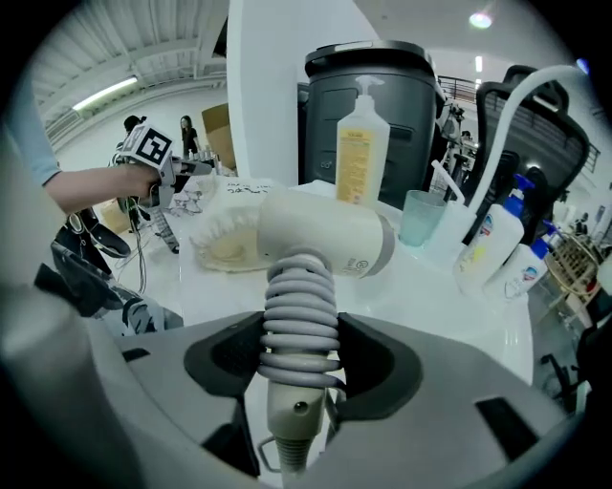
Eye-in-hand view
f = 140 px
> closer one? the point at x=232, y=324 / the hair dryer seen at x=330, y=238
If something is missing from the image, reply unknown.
The point at x=232, y=324
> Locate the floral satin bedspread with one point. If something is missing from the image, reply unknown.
unknown
